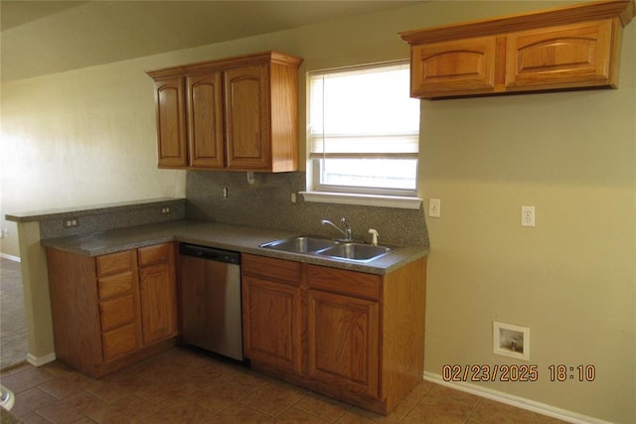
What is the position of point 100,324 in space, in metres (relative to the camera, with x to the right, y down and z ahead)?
(-1.41, 0.73, 2.98)

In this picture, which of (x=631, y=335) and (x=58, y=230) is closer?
(x=631, y=335)

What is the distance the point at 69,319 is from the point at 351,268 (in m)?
2.02

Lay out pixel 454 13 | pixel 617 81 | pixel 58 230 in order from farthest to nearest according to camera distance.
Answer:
pixel 58 230, pixel 454 13, pixel 617 81

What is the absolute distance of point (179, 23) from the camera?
359 centimetres

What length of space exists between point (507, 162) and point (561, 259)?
23.9 inches

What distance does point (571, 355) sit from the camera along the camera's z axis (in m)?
2.53

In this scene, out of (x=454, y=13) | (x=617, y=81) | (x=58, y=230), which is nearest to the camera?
(x=617, y=81)

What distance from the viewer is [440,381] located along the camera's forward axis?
2.96m

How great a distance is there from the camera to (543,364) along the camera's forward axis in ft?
8.59

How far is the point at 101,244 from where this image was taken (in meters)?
3.08

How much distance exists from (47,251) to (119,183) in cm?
159

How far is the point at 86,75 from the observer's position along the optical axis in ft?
15.7

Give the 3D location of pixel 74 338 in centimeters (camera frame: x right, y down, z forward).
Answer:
(-166, 86, 312)

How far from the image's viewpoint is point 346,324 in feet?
8.61

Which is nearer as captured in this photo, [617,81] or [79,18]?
[617,81]

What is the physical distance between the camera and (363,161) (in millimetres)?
3236

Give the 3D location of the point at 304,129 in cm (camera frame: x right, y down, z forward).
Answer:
(-10, -61, 337)

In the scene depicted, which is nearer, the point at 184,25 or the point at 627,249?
the point at 627,249

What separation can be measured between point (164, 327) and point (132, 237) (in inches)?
27.6

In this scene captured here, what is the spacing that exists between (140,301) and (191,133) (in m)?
1.32

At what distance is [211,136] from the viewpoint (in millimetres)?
3471

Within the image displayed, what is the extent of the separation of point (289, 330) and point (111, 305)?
120 centimetres
